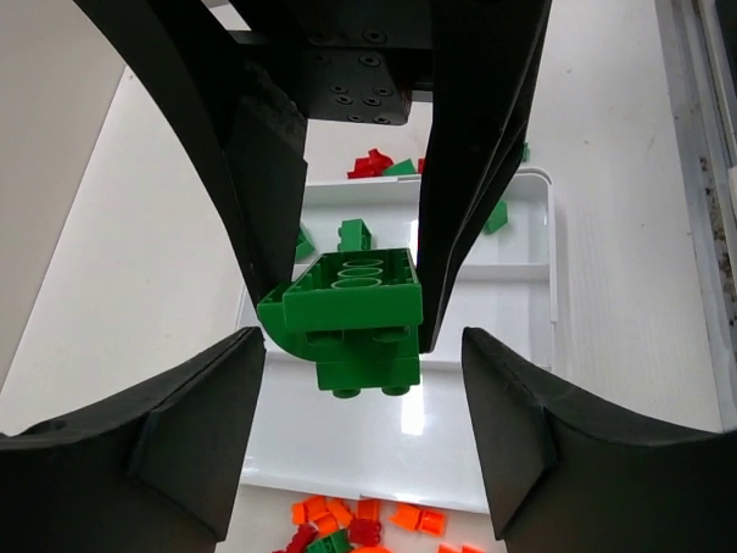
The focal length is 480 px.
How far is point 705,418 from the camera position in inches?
12.84

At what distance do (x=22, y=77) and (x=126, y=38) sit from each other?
23.65 inches

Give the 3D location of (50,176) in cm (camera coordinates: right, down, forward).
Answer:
(-39.3, -12.4, 59.2)

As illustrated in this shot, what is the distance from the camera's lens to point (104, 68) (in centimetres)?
67.5

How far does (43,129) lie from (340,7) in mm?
620

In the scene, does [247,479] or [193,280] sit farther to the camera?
[193,280]

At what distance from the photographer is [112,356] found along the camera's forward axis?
1.655ft

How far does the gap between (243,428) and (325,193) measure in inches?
13.98

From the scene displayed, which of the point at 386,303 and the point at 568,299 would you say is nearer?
the point at 386,303

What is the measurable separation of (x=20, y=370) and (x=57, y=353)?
0.051m

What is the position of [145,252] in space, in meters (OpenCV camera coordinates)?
(-0.256, -0.027, 0.550)

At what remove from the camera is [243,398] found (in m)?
0.129

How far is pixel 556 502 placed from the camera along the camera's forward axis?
70 mm

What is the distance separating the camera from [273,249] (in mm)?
157

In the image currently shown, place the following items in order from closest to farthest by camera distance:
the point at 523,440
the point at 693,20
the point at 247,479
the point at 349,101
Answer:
the point at 523,440 → the point at 349,101 → the point at 247,479 → the point at 693,20

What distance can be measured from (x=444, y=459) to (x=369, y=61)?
1.011 ft

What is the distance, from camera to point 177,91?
0.119 meters

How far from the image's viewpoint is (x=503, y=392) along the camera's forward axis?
0.318 feet

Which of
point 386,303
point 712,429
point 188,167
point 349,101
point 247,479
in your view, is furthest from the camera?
point 188,167

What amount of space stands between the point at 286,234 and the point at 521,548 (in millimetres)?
118

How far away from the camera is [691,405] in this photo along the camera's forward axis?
33.2cm

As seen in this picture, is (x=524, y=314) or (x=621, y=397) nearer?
(x=621, y=397)

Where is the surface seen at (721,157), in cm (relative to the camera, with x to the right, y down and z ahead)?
(30.2, -10.2, 40.0)
